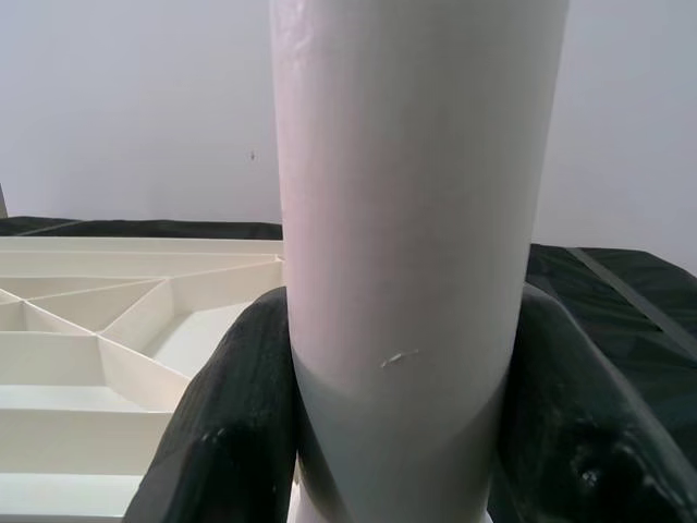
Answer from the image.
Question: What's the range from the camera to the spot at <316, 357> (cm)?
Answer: The camera is 6.3 cm from the spot at <316, 357>.

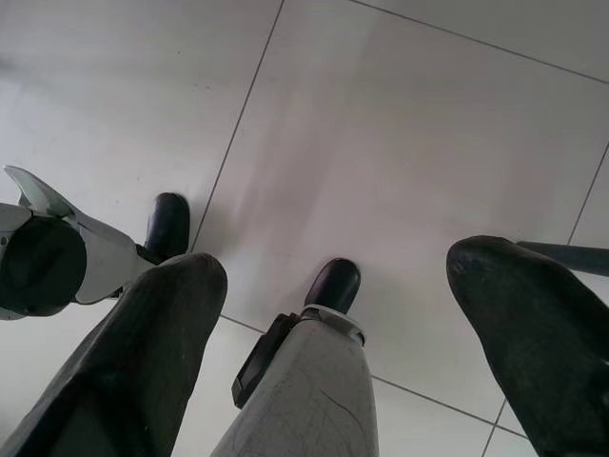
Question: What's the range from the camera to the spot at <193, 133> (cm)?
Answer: The camera is 64.6 cm from the spot at <193, 133>.

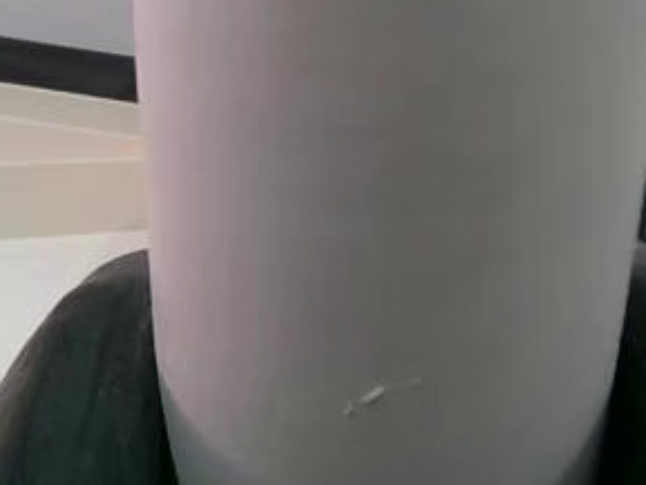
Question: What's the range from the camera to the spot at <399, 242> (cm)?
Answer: The camera is 5.7 cm from the spot at <399, 242>.

